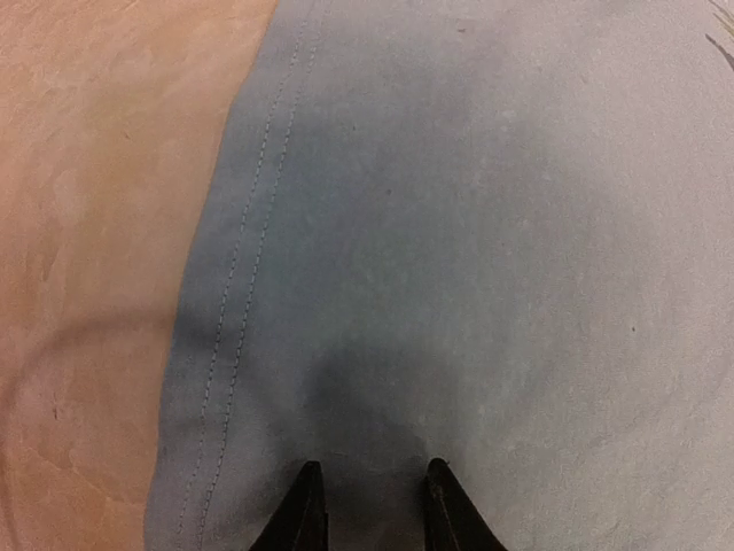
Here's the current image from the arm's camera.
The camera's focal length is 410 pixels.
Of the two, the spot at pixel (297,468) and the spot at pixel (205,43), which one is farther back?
Looks like the spot at pixel (205,43).
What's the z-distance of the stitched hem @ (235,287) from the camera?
The depth is 10.5 cm.
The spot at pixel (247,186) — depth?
Estimated at 11.1 cm.
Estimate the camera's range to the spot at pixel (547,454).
9.3 cm from the camera.
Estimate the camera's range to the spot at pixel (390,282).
10.4 cm, roughly.
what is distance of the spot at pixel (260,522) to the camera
Estimated at 9.2 cm.
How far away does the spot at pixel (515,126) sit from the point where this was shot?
It's 11.1 cm away.
